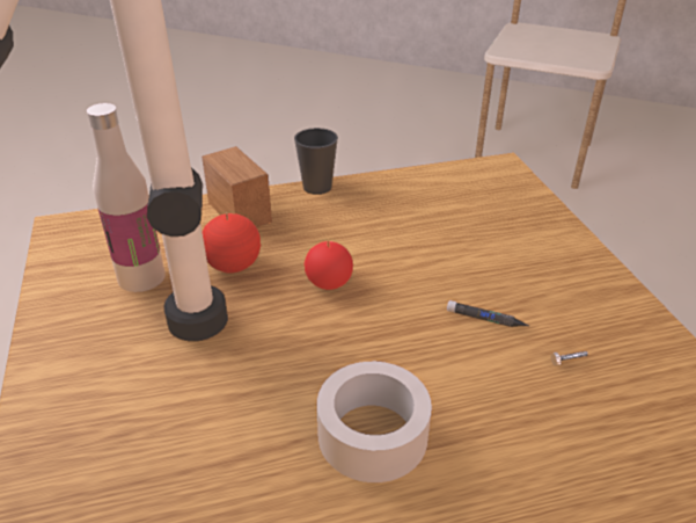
Compute the depth of the bottle at (x=123, y=205) in camera coordinates. Give it in inches. Leave out the unit. Answer: 29.7
Compute the depth of the block at (x=237, y=186) in camera coordinates. Give it in inches. Leave out the unit. Answer: 34.9
Compute the depth of the surface at (x=306, y=268) in camera coordinates. Give it in inches. Leave out the unit. Answer: 32.0
Compute the depth of the cup at (x=316, y=159) in camera coordinates. Give it in inches. Leave out the unit. Answer: 38.1
Compute the depth of the surface at (x=68, y=463) in camera coordinates. Give it in inches. Leave out the unit. Answer: 24.7
